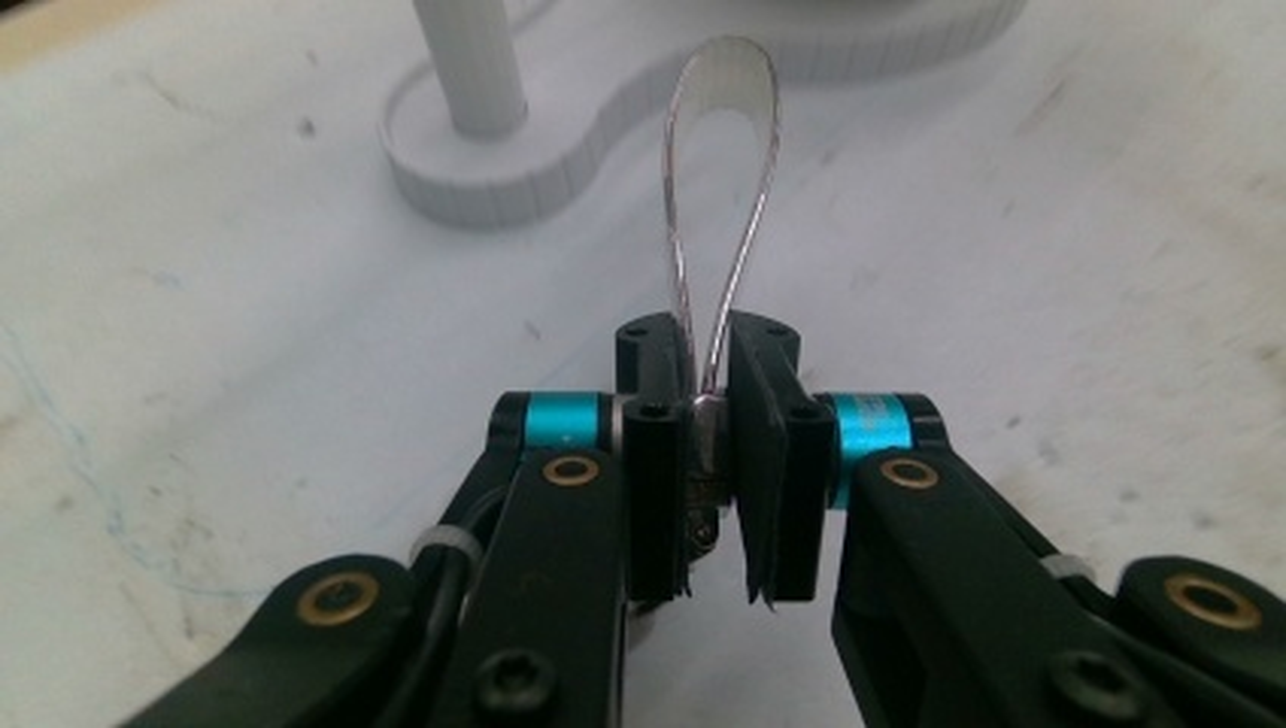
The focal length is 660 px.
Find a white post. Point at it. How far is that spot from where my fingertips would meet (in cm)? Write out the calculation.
Where the fingertips would meet: at (699, 407), depth ≈ 11.4 cm
White post: at (483, 86), depth ≈ 16.0 cm
Forward = object depth - fingertip depth = 16.0 - 11.4 = 4.6 cm
Right of the fingertips ≈ -4.9 cm
Down from the fingertips ≈ -7.5 cm
Total distance = √(forward² + right² + down²) = √(4.6² + (-4.9)² + (-7.5)²) = 10.1 cm
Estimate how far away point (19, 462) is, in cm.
14.2
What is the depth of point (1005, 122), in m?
0.187
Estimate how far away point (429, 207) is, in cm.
17.1
